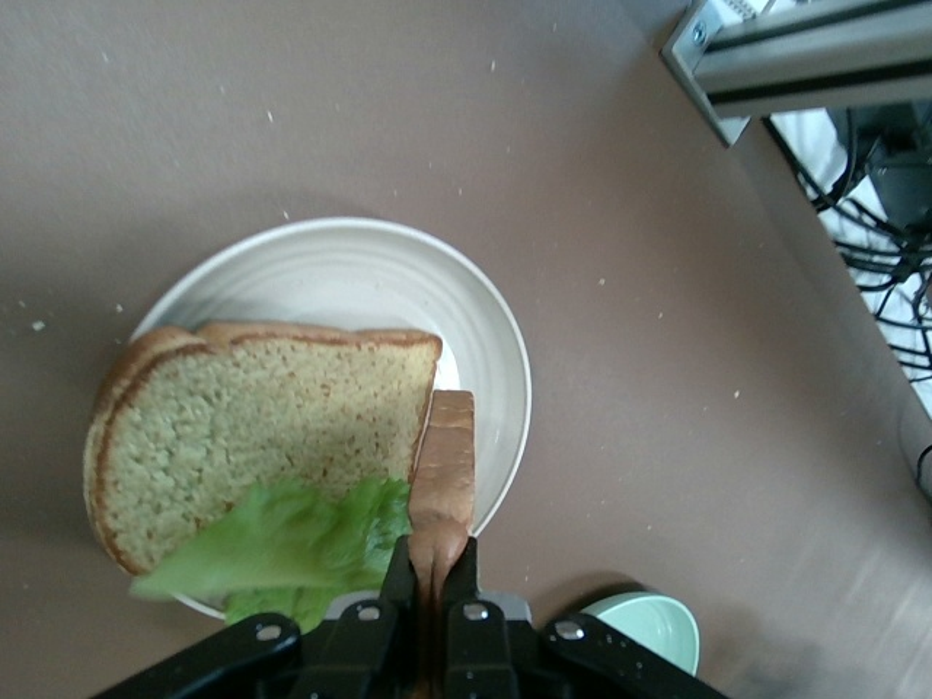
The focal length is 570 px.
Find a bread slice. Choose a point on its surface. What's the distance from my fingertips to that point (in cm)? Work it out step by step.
Where the fingertips would meet: at (435, 569), depth ≈ 16.4 cm
Bread slice: at (222, 408), depth ≈ 21.9 cm
Forward = object depth − fingertip depth = 21.9 − 16.4 = 5.5 cm
Right of the fingertips ≈ -8.7 cm
Down from the fingertips ≈ -4.2 cm
Straight-line distance = √(forward² + right² + down²) = √(5.5² + (-8.7)² + (-4.2)²) = 11.1 cm
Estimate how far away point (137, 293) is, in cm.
22.9
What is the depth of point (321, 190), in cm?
25.4
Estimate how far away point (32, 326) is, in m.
0.214
